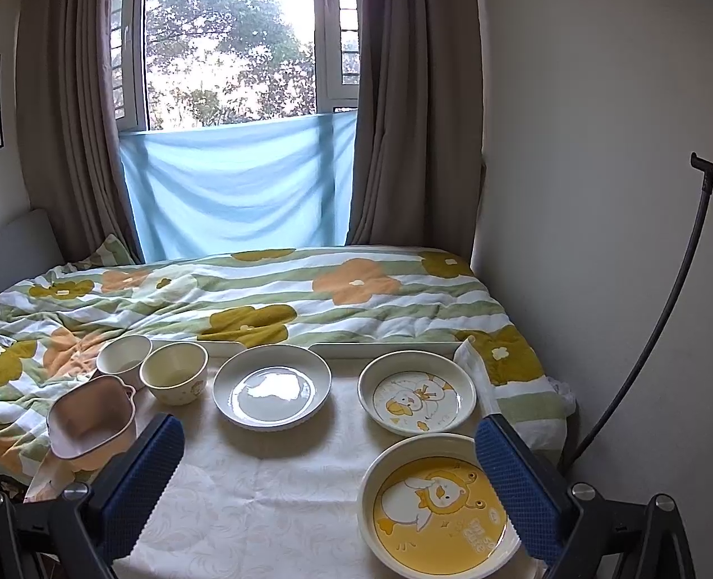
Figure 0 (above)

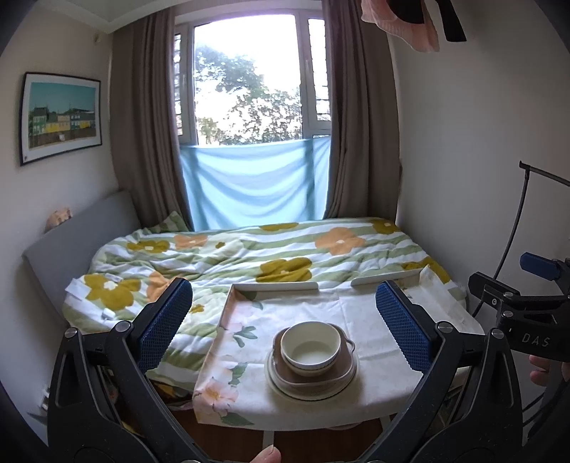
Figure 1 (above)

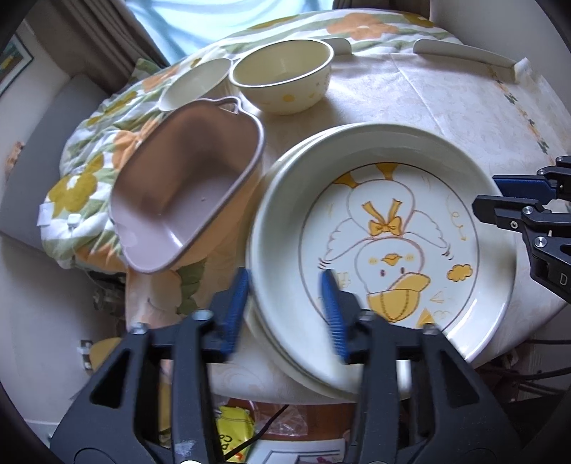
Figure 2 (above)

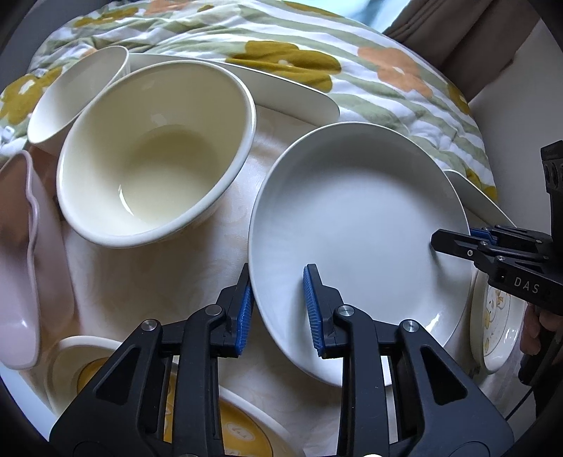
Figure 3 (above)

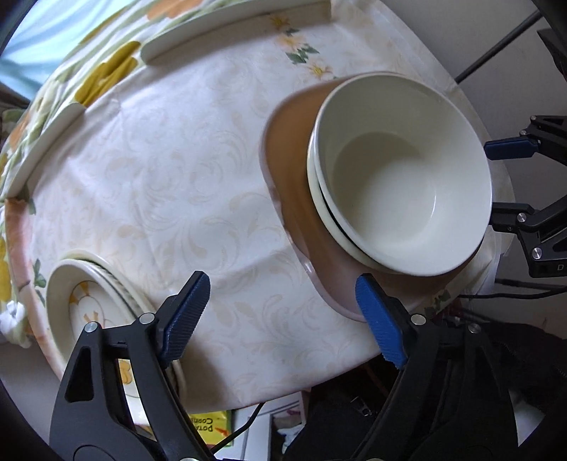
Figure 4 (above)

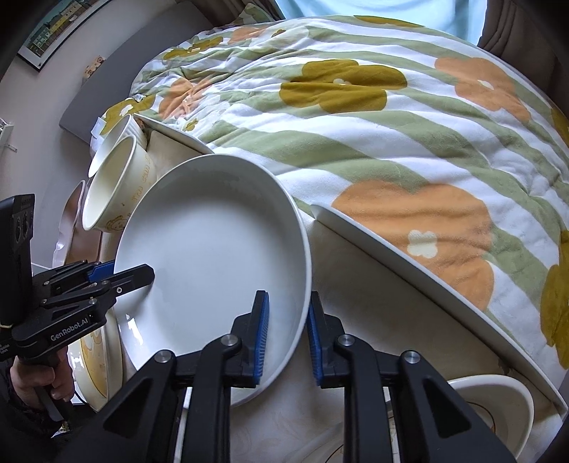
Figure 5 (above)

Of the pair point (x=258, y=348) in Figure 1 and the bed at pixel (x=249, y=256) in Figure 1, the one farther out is the bed at pixel (x=249, y=256) in Figure 1.
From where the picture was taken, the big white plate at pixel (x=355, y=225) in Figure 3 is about 136 mm away.
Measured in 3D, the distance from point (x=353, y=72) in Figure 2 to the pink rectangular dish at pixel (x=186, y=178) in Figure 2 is 254 mm.
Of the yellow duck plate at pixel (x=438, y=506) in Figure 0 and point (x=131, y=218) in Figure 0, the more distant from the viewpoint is point (x=131, y=218) in Figure 0.
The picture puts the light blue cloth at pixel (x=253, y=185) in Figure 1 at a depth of 1742 mm.
